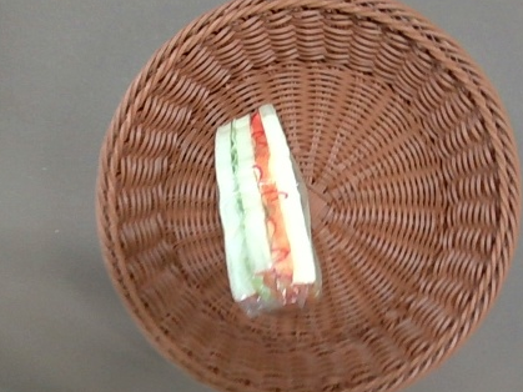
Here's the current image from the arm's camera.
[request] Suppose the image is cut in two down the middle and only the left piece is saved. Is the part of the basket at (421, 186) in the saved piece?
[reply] no
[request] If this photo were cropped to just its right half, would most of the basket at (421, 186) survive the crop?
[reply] yes
